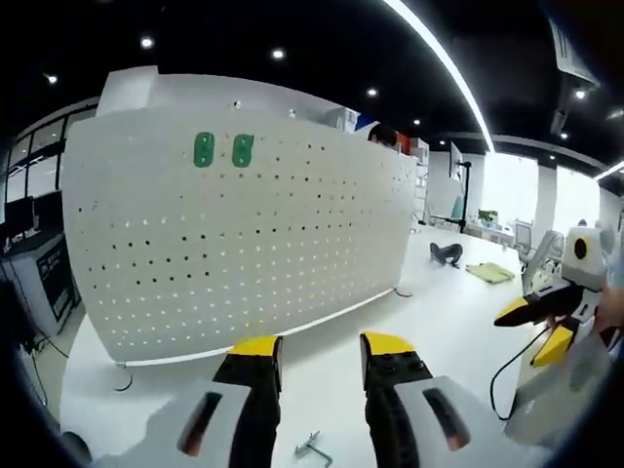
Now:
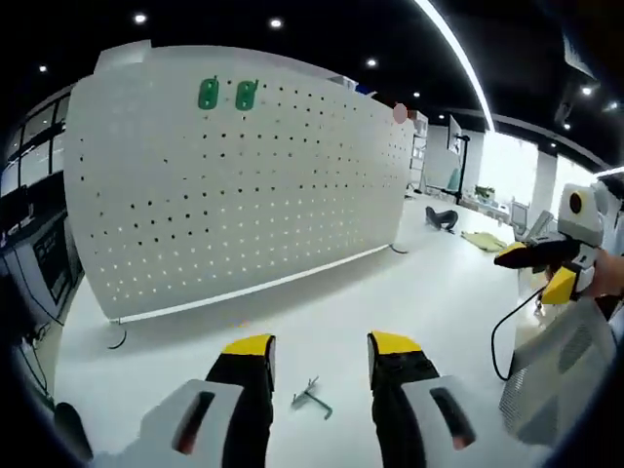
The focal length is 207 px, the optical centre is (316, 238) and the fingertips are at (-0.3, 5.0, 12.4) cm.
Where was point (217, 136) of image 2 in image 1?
[214, 195]
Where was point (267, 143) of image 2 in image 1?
[266, 202]
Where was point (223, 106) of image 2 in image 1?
[219, 163]
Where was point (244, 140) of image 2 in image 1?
[242, 200]
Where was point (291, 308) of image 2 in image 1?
[293, 364]
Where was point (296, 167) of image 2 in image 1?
[297, 222]
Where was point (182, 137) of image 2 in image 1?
[179, 197]
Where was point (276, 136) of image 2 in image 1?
[275, 193]
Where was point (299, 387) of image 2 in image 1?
[301, 439]
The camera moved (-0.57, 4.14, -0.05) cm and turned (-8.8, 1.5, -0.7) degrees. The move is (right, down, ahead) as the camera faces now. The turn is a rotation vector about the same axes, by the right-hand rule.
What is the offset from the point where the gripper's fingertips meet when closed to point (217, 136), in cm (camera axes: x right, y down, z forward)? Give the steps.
In image 1: (214, 195)
Lens distortion: too large to triangulate
Depth by eye ≈ 21.8 cm
Right of the camera ≈ -12.6 cm
Down from the camera ≈ -13.1 cm
Offset = (right, down, depth) - fingertips = (-12.6, -13.1, 21.8) - (-0.3, 5.0, 12.4) = (-12.3, -18.1, 9.4) cm
If I closed now, would that point be between the fingertips? no
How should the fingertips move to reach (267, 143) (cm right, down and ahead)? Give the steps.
In image 1: (266, 202)
Lens distortion: too large to triangulate
Depth by eye ≈ 26.4 cm
Right of the camera ≈ -7.0 cm
Down from the camera ≈ -13.4 cm
Offset = (right, down, depth) - fingertips = (-7.0, -13.4, 26.4) - (-0.3, 5.0, 12.4) = (-6.7, -18.4, 14.0) cm
If I closed now, would that point be between the fingertips? no
